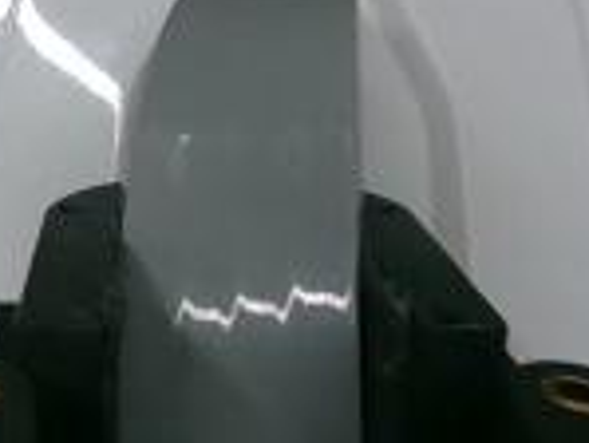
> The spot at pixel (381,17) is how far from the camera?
17.8 centimeters
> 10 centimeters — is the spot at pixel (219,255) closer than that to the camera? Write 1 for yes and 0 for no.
1
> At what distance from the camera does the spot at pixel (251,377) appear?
8.2 centimeters
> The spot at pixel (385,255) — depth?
8.7 centimeters
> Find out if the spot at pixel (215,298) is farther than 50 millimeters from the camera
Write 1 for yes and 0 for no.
1
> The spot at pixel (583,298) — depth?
14.8 centimeters
